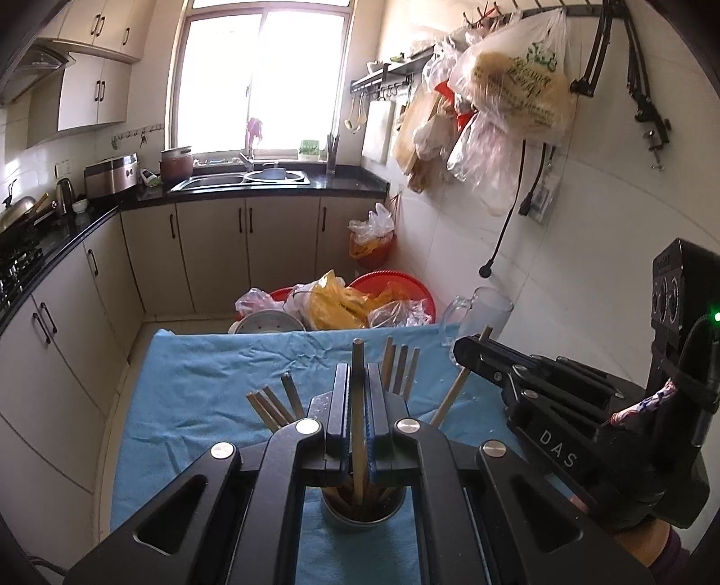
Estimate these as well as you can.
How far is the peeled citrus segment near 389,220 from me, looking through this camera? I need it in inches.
No peeled citrus segment in view
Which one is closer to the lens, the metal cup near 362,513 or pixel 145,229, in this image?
The metal cup near 362,513
